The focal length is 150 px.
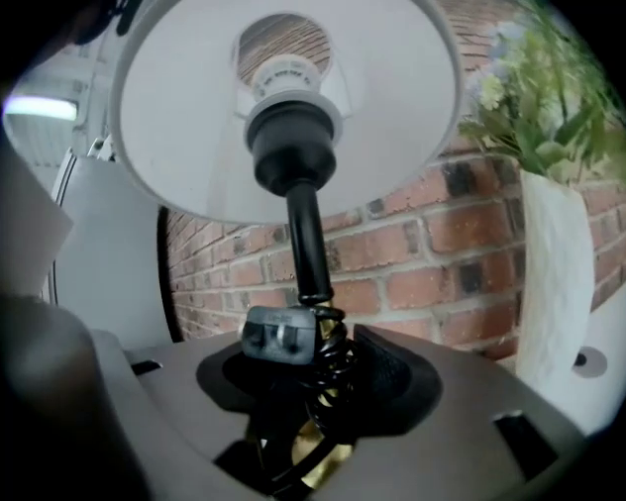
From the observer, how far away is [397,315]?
0.158 m

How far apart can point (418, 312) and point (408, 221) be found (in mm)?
108

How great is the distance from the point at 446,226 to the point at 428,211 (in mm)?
27

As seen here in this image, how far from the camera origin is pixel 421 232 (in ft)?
0.483

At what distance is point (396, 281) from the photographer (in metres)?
0.160

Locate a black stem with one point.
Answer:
(306, 237)

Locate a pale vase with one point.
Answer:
(553, 276)

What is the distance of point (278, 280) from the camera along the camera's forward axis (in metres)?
0.242

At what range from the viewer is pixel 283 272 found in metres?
0.236

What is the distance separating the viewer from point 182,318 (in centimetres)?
52.3

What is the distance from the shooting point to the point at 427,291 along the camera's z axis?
0.143 m

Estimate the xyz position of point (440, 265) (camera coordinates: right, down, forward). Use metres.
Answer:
(0.143, 0.017, 0.137)

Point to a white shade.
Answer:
(196, 127)

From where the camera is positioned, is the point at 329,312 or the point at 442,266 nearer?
the point at 329,312

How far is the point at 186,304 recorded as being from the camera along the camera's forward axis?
47.4cm

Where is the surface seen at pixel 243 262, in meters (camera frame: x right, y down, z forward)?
(-0.141, 0.025, 0.286)

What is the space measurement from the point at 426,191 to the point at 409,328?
16.4 centimetres

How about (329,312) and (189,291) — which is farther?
(189,291)

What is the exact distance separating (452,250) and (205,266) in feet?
1.702

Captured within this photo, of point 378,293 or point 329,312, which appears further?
point 378,293

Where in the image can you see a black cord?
(328, 364)
